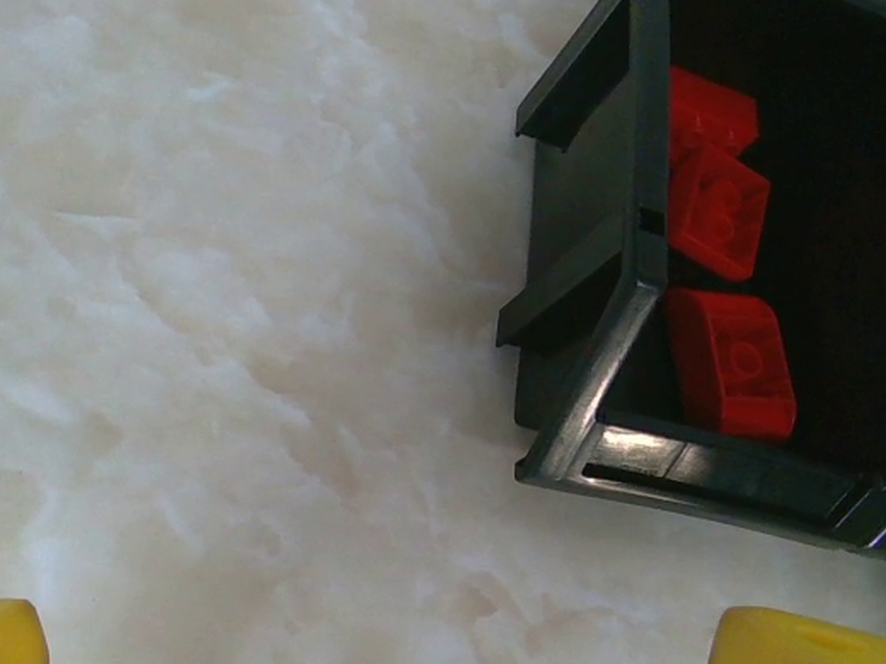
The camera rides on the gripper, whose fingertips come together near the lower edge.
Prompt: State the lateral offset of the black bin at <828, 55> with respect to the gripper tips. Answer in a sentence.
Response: The lateral offset of the black bin at <828, 55> from the gripper fingertips is 16.1 cm to the right.

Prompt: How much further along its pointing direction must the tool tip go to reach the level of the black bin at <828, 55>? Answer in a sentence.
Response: Projected onto the approach axis, the distance from the fingertips to the black bin at <828, 55> comes to 19.7 cm.

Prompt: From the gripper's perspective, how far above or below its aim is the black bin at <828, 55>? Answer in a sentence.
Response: Aligning the fingers with the black bin at <828, 55>, as seen in the wrist camera, takes a vertical move of 7.7 cm up.

